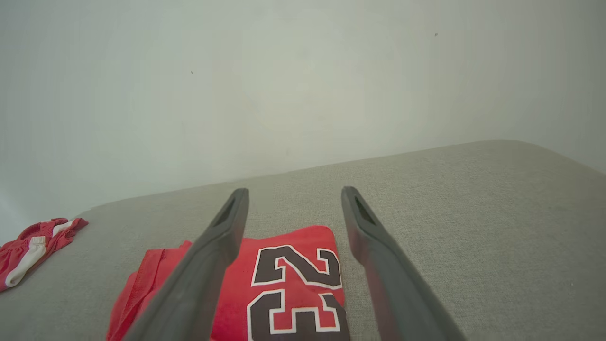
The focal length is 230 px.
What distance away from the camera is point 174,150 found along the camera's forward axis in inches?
26.92

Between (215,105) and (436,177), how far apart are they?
543 mm

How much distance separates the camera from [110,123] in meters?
0.676

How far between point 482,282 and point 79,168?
1071 mm

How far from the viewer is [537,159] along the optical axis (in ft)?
1.129

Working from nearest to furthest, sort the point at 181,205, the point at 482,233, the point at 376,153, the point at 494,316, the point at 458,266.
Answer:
the point at 494,316
the point at 458,266
the point at 482,233
the point at 181,205
the point at 376,153

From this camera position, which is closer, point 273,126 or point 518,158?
point 518,158

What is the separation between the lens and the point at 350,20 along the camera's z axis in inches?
20.56

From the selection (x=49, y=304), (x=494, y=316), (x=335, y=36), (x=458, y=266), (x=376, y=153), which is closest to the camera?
(x=494, y=316)

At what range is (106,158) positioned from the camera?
2.375ft

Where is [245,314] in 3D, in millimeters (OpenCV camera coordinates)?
(-44, 110, 168)

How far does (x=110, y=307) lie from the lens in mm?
245

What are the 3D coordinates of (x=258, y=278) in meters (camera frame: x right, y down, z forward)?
(-0.038, 0.092, 0.191)

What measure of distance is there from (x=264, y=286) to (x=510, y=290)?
20.0 centimetres

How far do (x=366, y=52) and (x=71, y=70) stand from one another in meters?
0.789

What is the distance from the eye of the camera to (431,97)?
22.07 inches

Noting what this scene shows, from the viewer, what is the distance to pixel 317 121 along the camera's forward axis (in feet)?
2.004

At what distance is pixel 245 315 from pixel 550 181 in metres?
0.395

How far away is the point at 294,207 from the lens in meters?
0.342

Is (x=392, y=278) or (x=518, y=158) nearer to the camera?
(x=392, y=278)

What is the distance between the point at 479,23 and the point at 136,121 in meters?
0.885

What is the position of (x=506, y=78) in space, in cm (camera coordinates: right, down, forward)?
(46.5, -21.0, 52.7)
